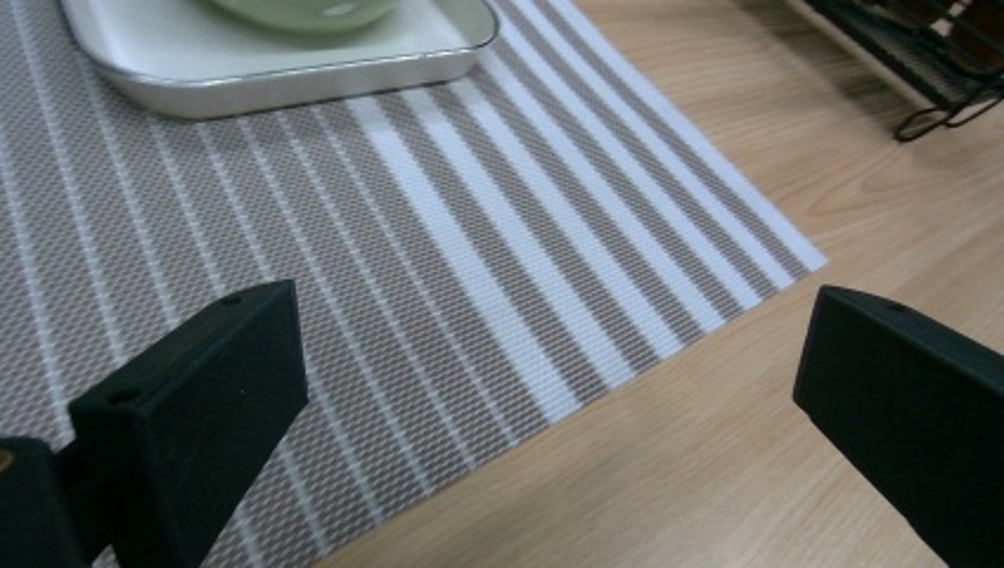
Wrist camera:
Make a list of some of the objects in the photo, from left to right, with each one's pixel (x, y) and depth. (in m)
- white metal tray: [174, 57], 0.182 m
- gray striped placemat: [479, 259], 0.168 m
- black wire rack: [927, 57], 0.301 m

